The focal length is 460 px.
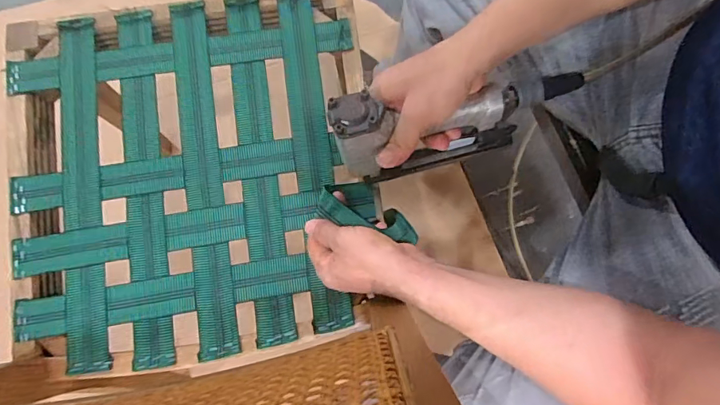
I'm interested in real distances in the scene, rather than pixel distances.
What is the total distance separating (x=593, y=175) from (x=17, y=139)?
0.712m

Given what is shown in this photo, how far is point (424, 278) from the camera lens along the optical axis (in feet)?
1.365

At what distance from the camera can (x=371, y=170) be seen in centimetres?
47.8

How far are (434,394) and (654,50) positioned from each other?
1.328 feet

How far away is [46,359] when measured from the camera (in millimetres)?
522

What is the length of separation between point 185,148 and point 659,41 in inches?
20.78

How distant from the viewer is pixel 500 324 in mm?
379

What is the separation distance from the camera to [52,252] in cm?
54.6

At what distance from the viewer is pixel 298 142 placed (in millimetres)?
573

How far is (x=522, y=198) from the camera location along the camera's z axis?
0.984 meters

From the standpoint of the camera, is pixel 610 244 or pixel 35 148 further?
pixel 35 148

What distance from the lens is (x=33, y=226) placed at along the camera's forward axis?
55.4 cm

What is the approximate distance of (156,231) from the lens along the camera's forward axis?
550 mm

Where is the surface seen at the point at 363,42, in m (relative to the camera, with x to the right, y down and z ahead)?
(0.010, -0.373, 1.070)

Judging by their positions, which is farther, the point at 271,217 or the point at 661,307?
the point at 271,217

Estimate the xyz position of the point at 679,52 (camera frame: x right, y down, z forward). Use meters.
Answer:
(0.296, -0.139, 0.408)

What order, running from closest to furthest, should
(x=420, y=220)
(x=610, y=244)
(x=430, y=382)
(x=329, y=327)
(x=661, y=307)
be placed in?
(x=430, y=382) → (x=661, y=307) → (x=610, y=244) → (x=329, y=327) → (x=420, y=220)

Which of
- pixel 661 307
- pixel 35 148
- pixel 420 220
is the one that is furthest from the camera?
pixel 420 220

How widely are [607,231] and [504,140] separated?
0.482 ft

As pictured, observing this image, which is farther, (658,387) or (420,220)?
(420,220)

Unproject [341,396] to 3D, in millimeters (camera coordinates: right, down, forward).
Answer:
(-9, 94, 223)

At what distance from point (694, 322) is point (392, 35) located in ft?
2.912

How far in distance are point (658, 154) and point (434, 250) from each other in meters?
0.590
